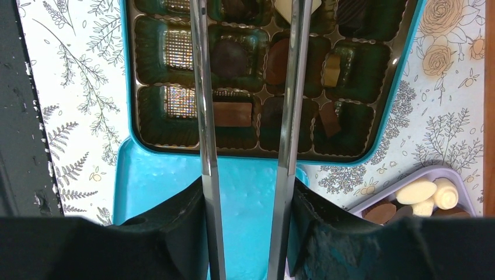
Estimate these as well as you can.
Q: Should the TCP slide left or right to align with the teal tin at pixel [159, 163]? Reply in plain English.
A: I'm going with left.
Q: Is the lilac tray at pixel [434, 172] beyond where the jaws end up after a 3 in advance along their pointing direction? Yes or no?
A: No.
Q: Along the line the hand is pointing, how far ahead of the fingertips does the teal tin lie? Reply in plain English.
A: Looks like 2 in.
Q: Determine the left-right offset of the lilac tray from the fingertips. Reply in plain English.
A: Probably 8 in to the right.
